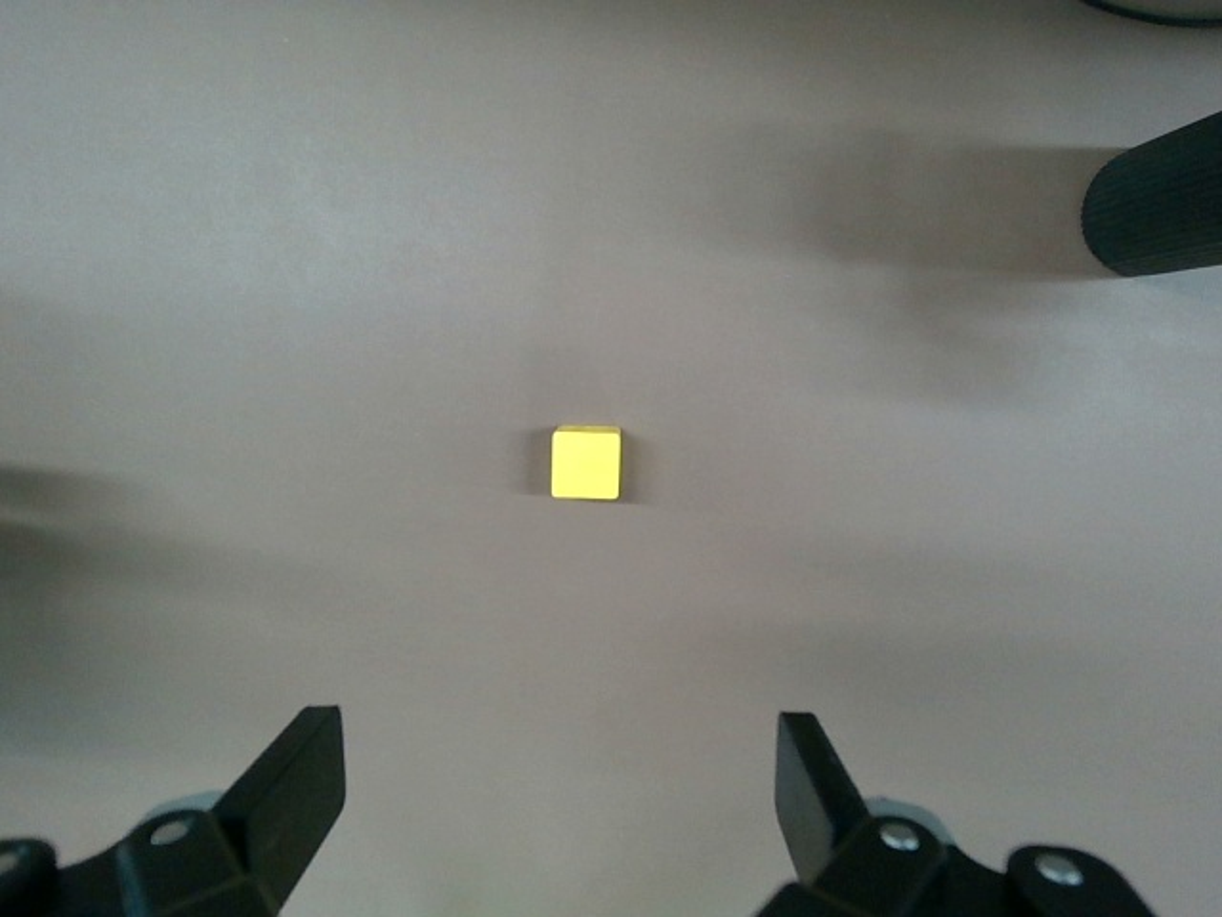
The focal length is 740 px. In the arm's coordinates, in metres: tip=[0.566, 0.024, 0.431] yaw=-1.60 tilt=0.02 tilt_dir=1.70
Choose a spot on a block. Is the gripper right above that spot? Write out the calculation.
Block: pixel (585, 467)
Where the gripper would land: (608, 480)
Error right in the image ~ -0.016 m
Error up in the image ~ 0.011 m
Image right, in the arm's axes = (cos(yaw), sin(yaw)) = (cos(-1.60), sin(-1.60)) = (-0.029, -1.000)
Image up, in the arm's axes = (-sin(yaw), cos(yaw)) = (1.000, -0.029)
Move = error right * image right + error up * image up = -0.016 * (-0.029, -1.000) + 0.011 * (1.000, -0.029) = (0.011, 0.016) m
Target = tip + move = (0.566, 0.024) + (0.011, 0.016) = (0.577, 0.040) m
Distance to move = sqrt(0.011**2 + 0.016**2) = 0.019 m
Lined up (within 0.02 m)? 0.019 < 0.02, so yes
